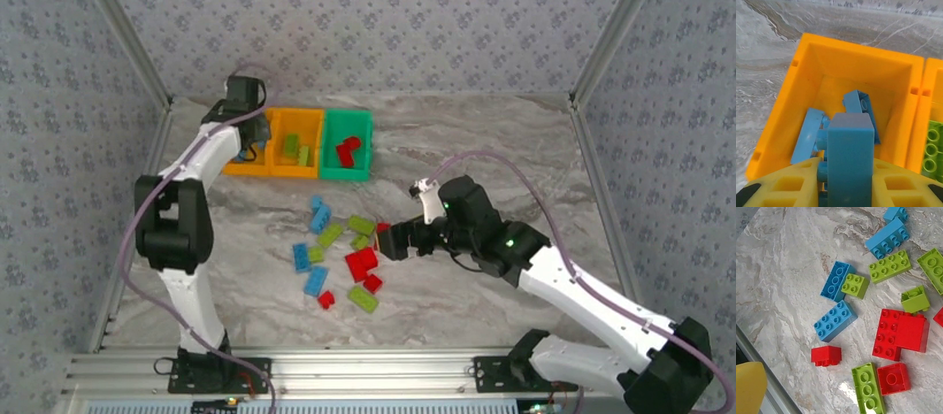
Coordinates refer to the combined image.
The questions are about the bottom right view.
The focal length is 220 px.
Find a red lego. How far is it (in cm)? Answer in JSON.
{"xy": [892, 379], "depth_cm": 26.4}
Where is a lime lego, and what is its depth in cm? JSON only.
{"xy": [868, 390], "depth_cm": 28.2}
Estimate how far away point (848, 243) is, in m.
0.40
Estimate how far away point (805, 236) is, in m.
0.46
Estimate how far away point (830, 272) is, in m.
0.36
